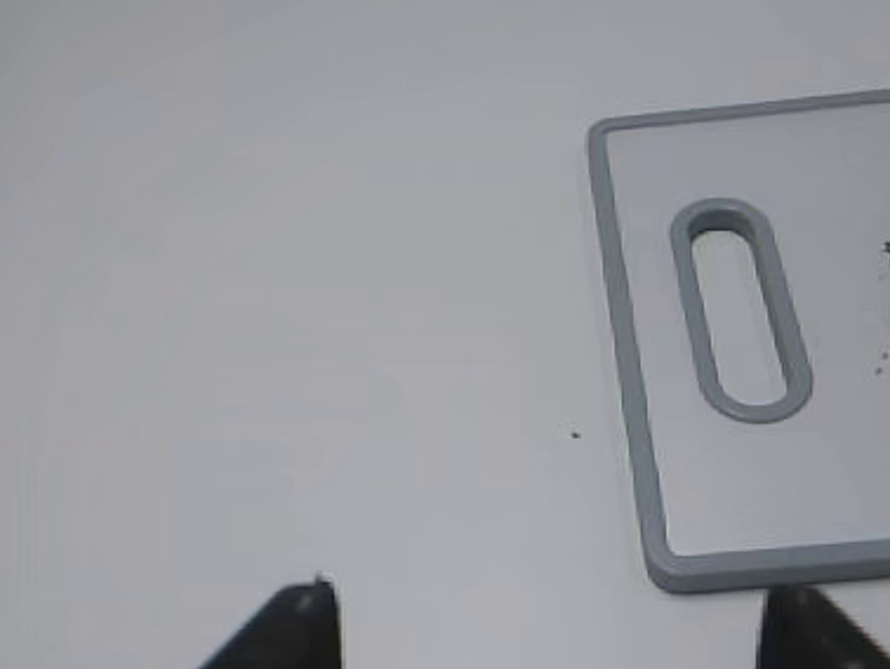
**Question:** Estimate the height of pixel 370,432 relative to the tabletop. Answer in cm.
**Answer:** 0.0

